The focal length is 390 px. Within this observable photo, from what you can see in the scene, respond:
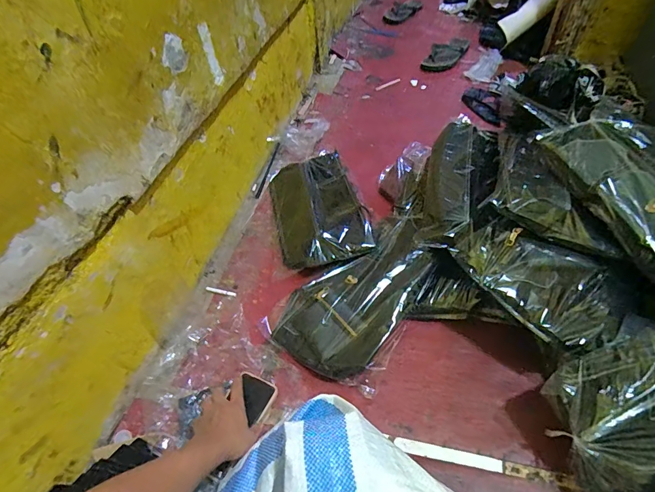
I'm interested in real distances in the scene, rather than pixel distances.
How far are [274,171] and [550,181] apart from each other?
70.5 cm

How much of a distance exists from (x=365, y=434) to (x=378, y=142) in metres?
1.048

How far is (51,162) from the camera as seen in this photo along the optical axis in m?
0.493

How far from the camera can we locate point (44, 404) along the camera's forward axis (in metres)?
0.556

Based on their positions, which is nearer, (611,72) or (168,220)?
(168,220)

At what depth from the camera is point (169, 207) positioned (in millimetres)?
743

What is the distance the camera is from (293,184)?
1034 mm

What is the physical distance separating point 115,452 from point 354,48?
5.422 feet

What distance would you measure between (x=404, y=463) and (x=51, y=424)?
19.98 inches

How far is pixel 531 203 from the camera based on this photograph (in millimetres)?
657

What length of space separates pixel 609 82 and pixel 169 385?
4.891 feet

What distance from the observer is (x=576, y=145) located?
67.4 cm

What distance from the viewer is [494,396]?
67.6 centimetres

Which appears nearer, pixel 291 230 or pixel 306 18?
pixel 291 230

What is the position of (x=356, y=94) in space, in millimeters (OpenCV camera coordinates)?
(109, -566, 1454)

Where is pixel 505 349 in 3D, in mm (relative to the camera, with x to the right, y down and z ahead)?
(324, 187, 707)

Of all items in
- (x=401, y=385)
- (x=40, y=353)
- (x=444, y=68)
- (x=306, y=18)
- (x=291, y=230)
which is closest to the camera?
(x=40, y=353)

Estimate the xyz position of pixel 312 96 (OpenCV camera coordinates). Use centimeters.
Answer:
(-5.6, -54.4, 141.5)

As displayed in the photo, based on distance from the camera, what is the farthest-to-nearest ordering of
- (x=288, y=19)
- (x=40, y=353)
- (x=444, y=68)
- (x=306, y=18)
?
(x=444, y=68) > (x=306, y=18) > (x=288, y=19) > (x=40, y=353)

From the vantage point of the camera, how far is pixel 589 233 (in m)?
0.650

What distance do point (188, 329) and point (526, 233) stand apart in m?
0.632

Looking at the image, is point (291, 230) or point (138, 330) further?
point (291, 230)

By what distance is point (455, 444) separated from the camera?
2.085ft
